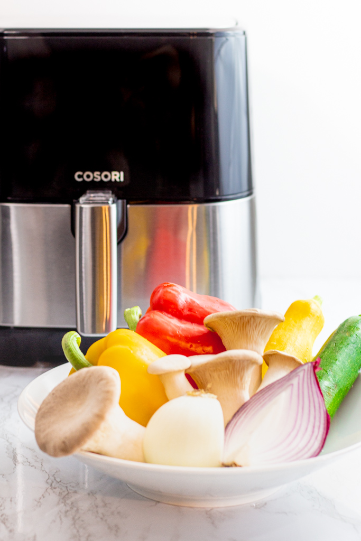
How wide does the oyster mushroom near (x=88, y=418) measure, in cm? Roughly 6.2 centimeters.
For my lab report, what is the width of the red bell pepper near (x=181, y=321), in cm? Roughly 6.9 centimeters.
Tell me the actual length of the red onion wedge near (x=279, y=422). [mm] Roughly 85 millimeters.
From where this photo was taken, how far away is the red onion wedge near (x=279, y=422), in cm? Roughly 56.9 centimeters.
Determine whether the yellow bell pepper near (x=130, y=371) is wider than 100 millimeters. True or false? False.
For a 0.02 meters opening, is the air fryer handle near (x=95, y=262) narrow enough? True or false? False.
